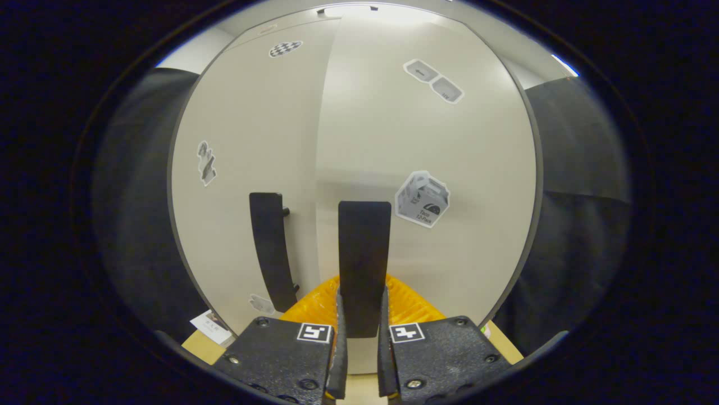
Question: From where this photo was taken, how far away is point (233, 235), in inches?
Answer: I'd estimate 6.3 inches.

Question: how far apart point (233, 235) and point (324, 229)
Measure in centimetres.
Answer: 11.7 centimetres or so.

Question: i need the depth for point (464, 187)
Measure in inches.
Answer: Around 4.8 inches.

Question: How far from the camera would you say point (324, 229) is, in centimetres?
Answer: I'd say 13.3 centimetres.

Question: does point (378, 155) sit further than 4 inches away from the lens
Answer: Yes

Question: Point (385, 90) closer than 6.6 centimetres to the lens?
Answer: No

